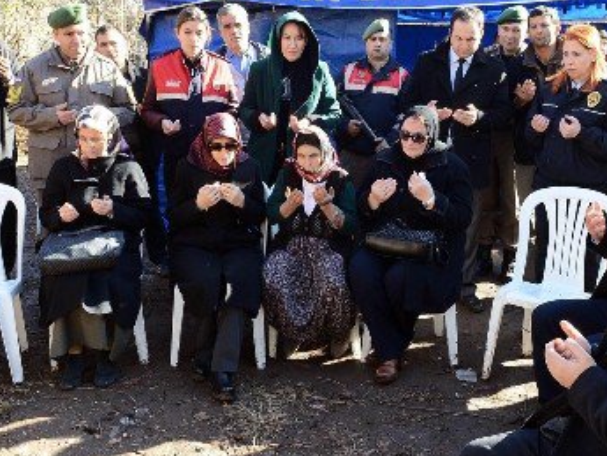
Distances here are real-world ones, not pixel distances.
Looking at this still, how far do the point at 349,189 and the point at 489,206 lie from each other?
1.53 metres

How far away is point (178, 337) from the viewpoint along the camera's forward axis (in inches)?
178

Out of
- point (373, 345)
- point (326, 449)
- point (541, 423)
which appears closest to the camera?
point (541, 423)

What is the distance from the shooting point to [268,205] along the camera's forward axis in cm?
465

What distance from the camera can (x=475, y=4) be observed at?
6.64 meters

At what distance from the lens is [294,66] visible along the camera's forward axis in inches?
207

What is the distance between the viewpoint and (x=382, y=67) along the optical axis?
225 inches

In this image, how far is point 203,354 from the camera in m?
4.37

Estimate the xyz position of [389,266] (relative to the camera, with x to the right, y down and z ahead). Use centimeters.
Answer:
(47, 21, 436)

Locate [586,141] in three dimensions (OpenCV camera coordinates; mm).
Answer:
(1621, -493, 4524)

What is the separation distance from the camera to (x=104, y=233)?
4.37 metres

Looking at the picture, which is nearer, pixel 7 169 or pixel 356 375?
pixel 356 375

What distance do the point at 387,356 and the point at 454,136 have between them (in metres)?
1.76

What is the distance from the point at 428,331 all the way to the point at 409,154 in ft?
4.15

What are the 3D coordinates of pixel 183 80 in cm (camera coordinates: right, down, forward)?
(-78, -96, 521)

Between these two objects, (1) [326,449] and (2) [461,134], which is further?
(2) [461,134]

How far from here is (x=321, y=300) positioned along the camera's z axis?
4.42m

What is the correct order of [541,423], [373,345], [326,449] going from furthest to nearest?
[373,345]
[326,449]
[541,423]

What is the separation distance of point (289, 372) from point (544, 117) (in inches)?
83.6

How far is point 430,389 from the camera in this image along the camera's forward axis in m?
4.24

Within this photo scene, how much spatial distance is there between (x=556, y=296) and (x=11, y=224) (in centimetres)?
325

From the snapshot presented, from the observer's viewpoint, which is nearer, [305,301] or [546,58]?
[305,301]

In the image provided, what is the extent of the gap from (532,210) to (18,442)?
2900 mm
